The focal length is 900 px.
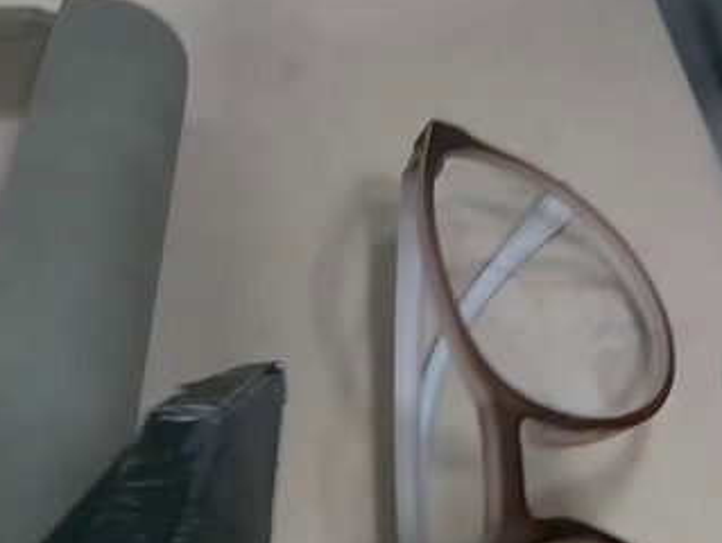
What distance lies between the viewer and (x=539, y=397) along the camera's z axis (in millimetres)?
131

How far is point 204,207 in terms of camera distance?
156 mm

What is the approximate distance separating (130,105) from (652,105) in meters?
0.094

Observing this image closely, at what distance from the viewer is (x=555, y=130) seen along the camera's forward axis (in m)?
0.162

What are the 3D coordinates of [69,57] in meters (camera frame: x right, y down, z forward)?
(-0.045, -0.033, 0.141)

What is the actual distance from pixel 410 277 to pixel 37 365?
0.059m

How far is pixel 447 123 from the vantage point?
0.518ft

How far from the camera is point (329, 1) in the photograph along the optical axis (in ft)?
0.610

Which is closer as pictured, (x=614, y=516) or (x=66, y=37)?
(x=614, y=516)

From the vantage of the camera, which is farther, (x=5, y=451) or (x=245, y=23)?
(x=245, y=23)

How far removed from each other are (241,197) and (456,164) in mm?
38

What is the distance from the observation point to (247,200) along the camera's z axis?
156 mm

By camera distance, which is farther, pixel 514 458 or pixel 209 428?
pixel 514 458

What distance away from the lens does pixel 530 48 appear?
0.575 feet

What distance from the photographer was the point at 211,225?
0.153m

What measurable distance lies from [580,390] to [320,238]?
49 mm

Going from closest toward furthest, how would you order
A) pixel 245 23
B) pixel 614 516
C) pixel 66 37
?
1. pixel 614 516
2. pixel 66 37
3. pixel 245 23

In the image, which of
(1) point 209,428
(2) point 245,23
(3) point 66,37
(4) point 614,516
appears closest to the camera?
(1) point 209,428

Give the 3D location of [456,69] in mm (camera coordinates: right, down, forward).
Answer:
(19, -39, 172)

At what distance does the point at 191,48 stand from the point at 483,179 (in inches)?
2.59

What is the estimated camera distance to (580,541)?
0.118 metres

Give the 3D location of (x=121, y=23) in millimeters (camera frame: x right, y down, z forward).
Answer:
(-39, -40, 149)

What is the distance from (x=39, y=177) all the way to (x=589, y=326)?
0.084 meters
